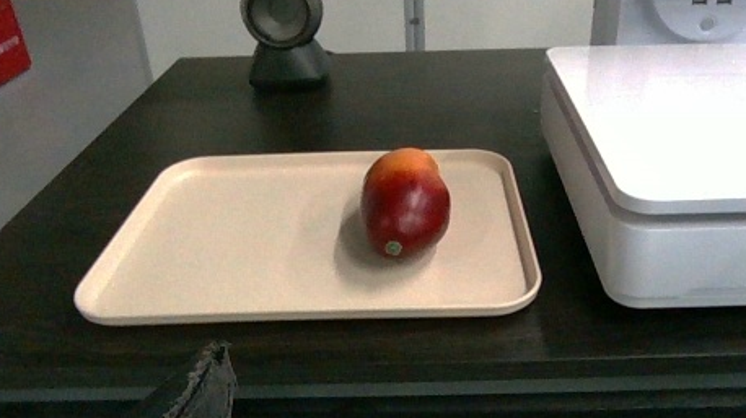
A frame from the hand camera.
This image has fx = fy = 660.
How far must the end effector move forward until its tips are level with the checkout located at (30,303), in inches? 10.5 in.
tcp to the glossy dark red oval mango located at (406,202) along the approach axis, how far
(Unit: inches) Something like 12.0 in.
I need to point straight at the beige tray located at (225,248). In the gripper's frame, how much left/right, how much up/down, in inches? The gripper should go 6.4 in left and 8.0 in down.
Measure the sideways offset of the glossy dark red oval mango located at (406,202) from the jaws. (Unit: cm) It comes to 2.6 cm left.
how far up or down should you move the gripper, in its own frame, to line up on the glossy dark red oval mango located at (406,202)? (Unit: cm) Go 15.3 cm down.
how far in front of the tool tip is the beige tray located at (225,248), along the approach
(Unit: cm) Roughly 32.5 cm.
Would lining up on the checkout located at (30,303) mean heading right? no
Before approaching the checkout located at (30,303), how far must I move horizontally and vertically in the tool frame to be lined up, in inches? The in-plane displacement from the gripper axis to the checkout located at (30,303) amounts to 11.0 in left and 8.2 in down.
